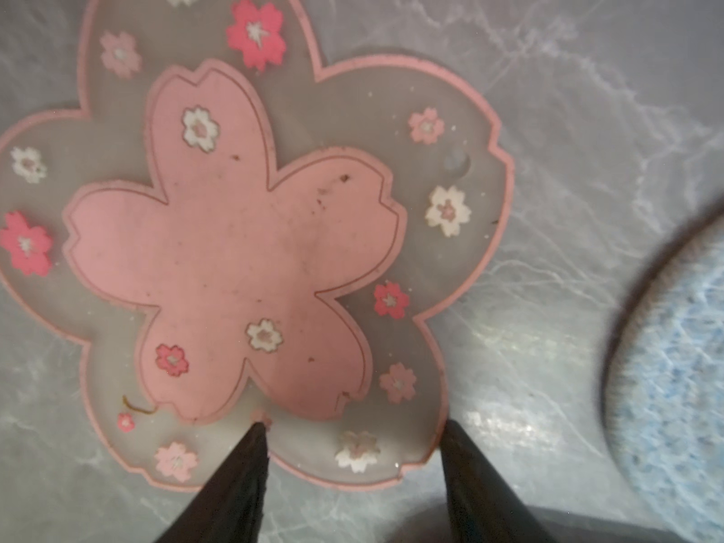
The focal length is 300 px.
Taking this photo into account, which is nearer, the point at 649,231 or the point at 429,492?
the point at 649,231

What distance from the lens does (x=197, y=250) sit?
0.090 m

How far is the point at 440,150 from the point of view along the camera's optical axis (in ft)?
0.262

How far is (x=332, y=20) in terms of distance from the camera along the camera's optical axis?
0.075 m

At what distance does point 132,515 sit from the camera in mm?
116

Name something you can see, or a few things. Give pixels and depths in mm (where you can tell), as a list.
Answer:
- marble tabletop (542, 118): 76 mm
- blue-grey crocheted coaster (721, 352)
- pink flower coaster (232, 263): 90 mm

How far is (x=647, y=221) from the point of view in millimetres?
81

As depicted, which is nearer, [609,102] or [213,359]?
[609,102]

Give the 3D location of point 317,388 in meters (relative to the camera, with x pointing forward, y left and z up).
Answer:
(0.097, 0.014, -0.035)

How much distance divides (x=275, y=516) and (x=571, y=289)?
4.75 inches

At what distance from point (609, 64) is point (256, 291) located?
0.105m

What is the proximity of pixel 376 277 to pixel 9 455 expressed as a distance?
15.5 centimetres

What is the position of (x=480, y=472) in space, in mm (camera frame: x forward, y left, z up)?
(73, -28, -44)

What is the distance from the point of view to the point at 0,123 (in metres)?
0.085

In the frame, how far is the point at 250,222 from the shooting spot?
0.285 ft

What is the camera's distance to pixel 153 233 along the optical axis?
0.294 feet

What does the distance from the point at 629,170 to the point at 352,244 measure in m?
0.073
